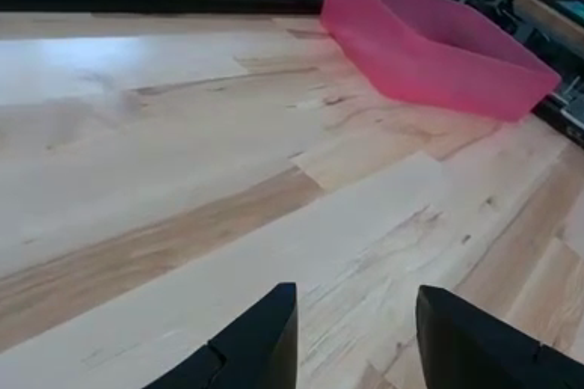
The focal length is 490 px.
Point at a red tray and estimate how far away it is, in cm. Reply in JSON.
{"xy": [436, 56], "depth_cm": 46.2}
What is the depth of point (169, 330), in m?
0.20
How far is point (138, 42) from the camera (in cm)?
35.6
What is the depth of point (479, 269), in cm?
32.9
